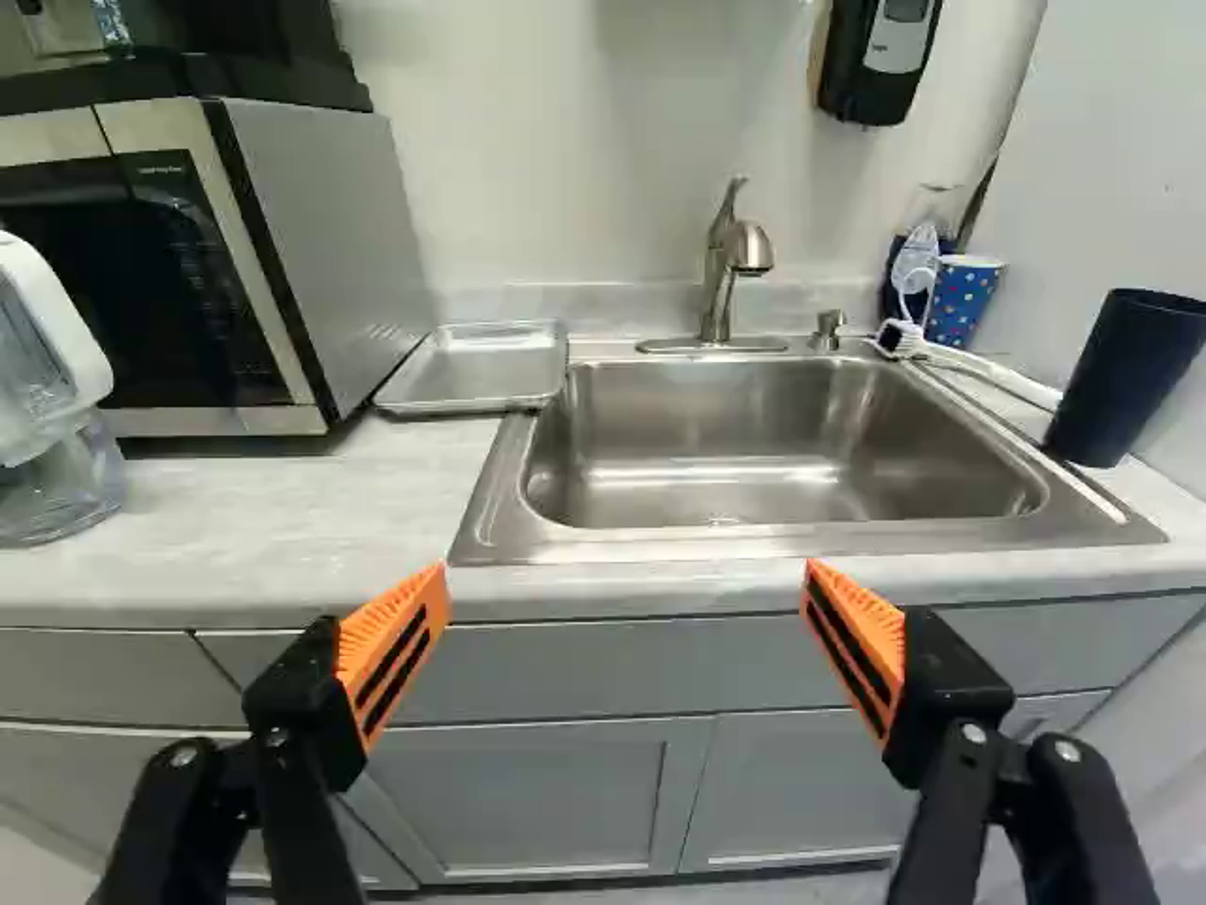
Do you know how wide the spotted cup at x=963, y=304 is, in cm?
7.8 centimetres

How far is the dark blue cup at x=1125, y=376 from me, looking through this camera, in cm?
41.7 centimetres

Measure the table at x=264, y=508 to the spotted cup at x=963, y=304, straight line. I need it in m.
0.935 metres

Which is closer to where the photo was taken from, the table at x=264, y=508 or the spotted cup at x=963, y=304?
the table

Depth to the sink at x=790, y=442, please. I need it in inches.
31.5 inches

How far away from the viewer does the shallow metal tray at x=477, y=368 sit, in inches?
26.8 inches

